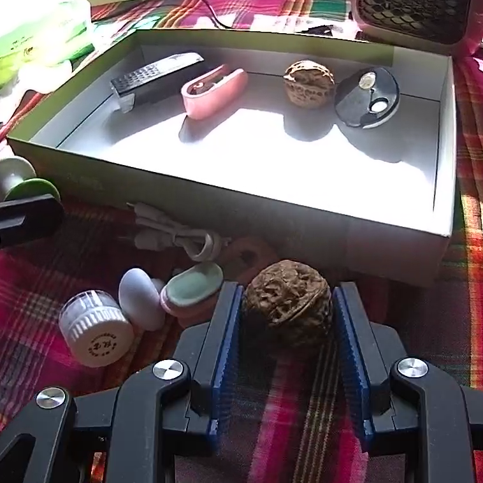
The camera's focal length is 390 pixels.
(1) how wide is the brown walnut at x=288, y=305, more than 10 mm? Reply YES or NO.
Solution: YES
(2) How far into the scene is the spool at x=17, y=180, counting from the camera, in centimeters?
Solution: approximately 15.2 cm
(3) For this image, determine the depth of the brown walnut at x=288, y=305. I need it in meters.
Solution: approximately 0.105 m
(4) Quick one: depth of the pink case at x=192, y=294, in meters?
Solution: approximately 0.138 m
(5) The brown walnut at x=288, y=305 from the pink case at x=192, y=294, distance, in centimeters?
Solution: approximately 4.8 cm
